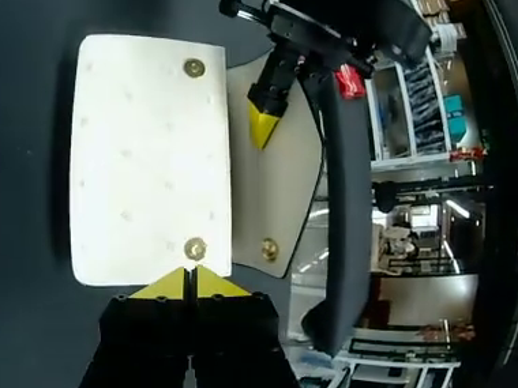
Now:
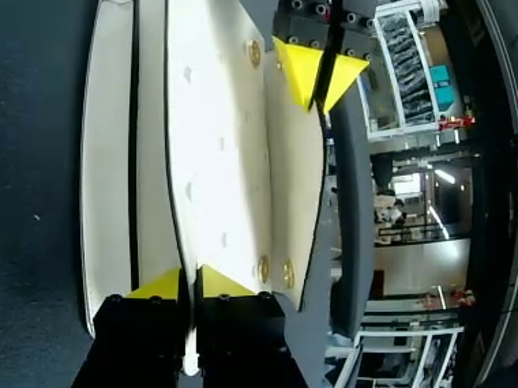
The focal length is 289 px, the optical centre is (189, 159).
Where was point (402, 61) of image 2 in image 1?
[418, 91]
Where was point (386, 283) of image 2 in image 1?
[392, 314]
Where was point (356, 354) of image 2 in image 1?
[341, 378]
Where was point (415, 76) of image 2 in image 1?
[429, 106]
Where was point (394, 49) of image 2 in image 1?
[410, 78]
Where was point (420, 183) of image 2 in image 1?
[437, 217]
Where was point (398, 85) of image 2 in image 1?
[412, 114]
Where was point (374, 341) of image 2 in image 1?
[368, 369]
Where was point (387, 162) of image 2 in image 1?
[391, 190]
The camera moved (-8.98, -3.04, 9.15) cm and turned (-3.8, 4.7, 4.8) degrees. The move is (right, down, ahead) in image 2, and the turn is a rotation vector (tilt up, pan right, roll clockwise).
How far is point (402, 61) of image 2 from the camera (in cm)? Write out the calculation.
Match in image 1: (418, 91)
Lens distortion: too large to triangulate
Estimated depth ≈ 201.8 cm
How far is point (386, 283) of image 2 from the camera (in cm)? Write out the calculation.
Match in image 1: (392, 314)
Lens distortion: too large to triangulate
Estimated depth ≈ 357.0 cm
